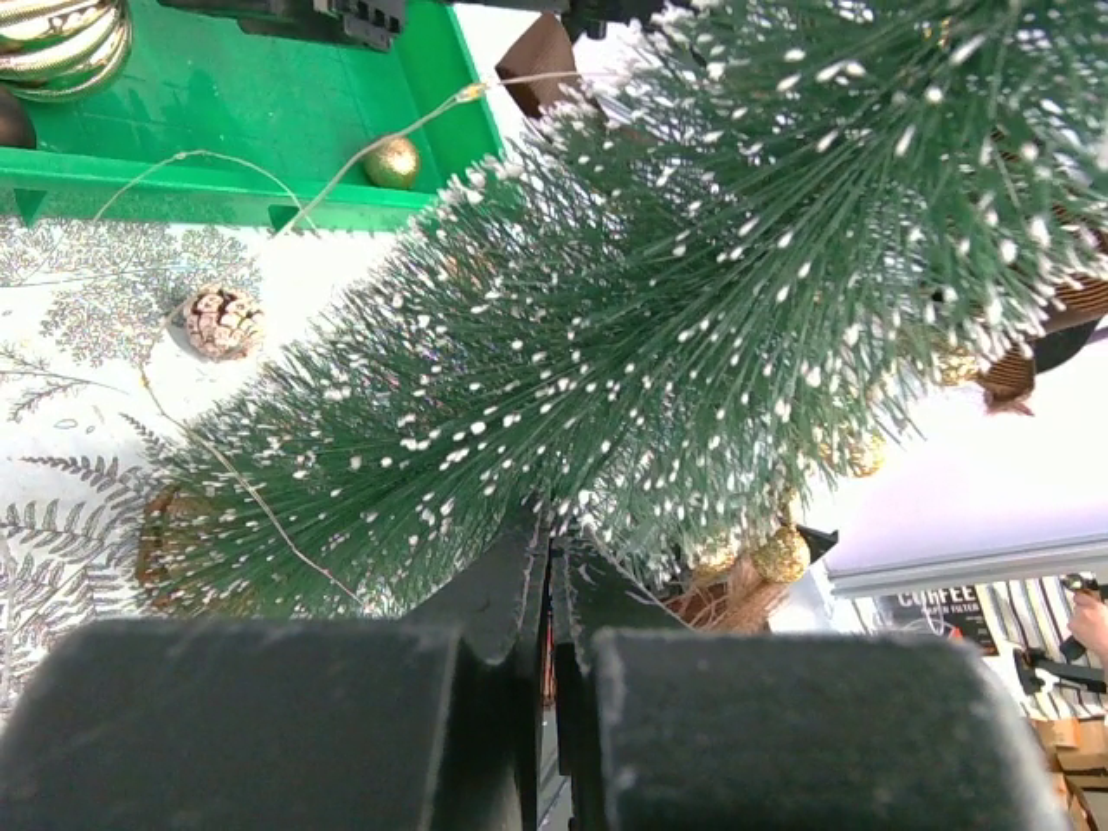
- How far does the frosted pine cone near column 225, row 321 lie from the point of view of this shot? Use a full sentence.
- Relative to the camera, the frosted pine cone near column 225, row 321 sits at a depth of 0.356 m.
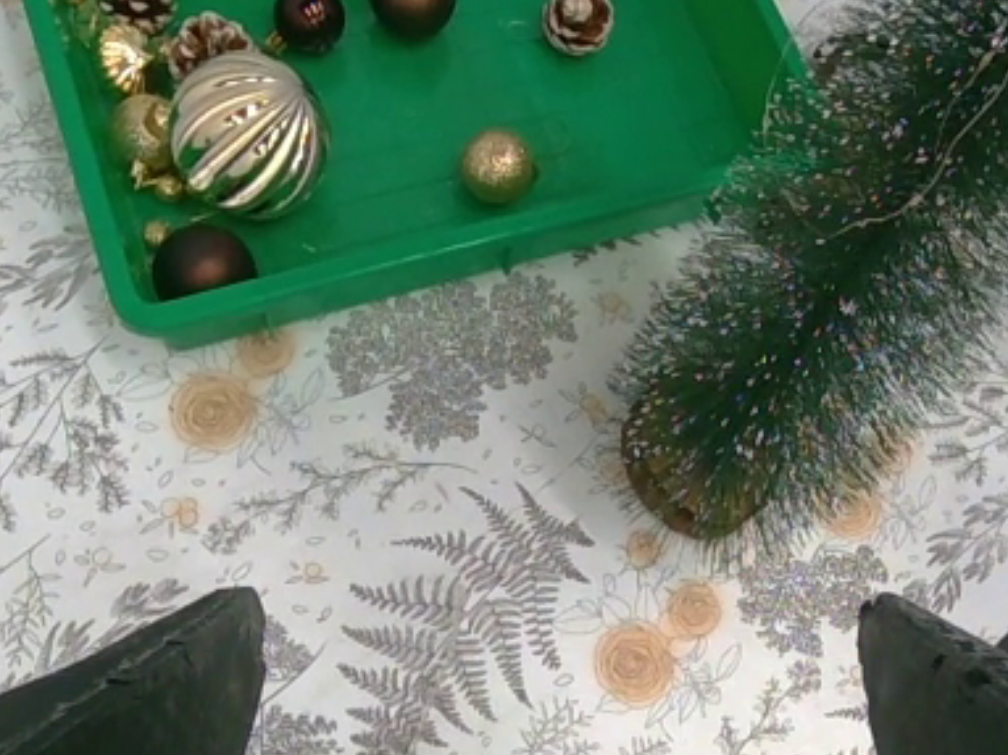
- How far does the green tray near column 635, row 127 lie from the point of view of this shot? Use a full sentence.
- Relative to the camera, the green tray near column 635, row 127 sits at a depth of 0.587 m.
